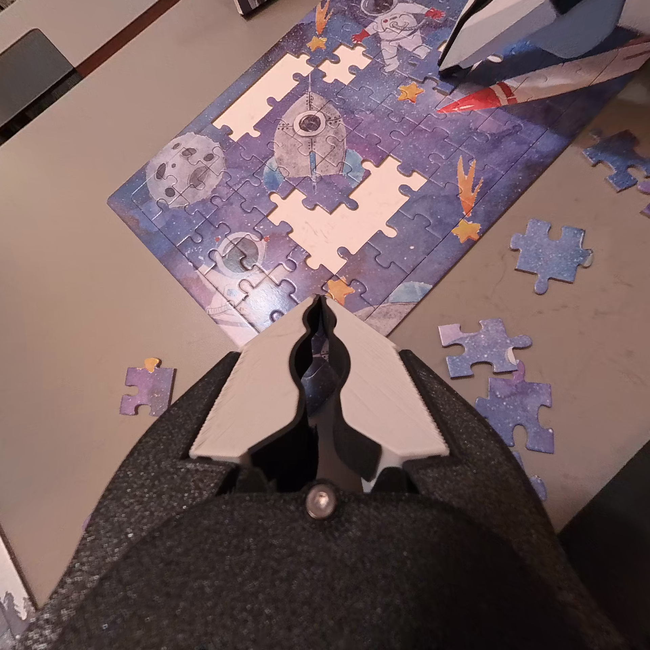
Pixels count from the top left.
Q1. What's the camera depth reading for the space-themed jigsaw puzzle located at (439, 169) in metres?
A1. Roughly 0.17 m.

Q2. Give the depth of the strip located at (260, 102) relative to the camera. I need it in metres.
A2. Roughly 0.20 m.

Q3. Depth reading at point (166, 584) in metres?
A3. Roughly 0.04 m.

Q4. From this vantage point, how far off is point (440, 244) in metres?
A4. Roughly 0.15 m.

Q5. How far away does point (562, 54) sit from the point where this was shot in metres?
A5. Roughly 0.15 m.

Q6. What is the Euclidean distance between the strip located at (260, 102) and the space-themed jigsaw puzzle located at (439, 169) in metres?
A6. Roughly 0.14 m.

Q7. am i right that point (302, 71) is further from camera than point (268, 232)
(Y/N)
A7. Y.

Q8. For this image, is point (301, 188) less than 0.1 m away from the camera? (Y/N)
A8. N.

